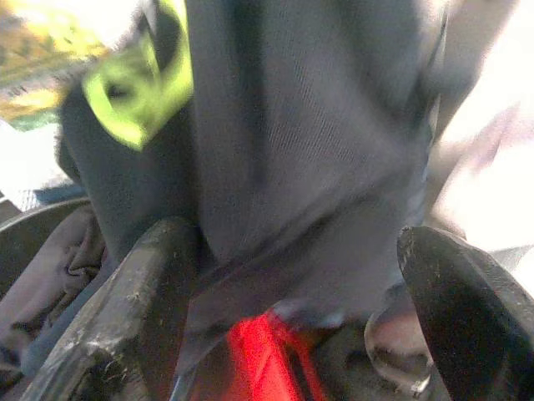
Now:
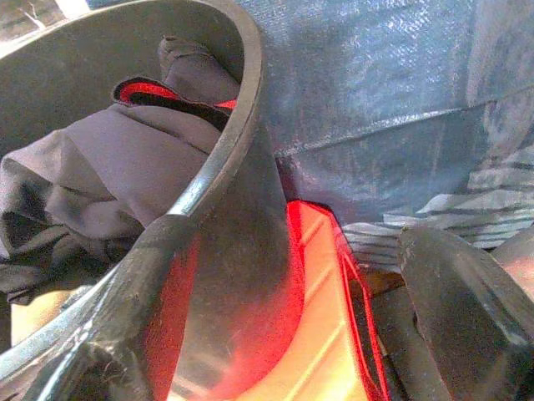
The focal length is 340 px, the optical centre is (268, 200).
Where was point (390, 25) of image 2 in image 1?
hidden
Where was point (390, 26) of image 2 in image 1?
hidden
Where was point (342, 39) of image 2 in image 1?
hidden
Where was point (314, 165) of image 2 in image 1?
hidden
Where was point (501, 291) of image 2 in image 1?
on the gripper
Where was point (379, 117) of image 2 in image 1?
hidden
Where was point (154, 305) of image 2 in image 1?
on the gripper
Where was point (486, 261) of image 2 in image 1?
on the gripper
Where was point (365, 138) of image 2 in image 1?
hidden
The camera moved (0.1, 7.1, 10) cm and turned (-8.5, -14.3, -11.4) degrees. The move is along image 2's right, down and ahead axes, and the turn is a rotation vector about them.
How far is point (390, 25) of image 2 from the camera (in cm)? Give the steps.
Match in image 1: hidden, so can't triangulate
Estimated depth: about 26.6 cm
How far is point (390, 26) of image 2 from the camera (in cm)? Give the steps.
Match in image 1: hidden, so can't triangulate
Estimated depth: about 26.6 cm
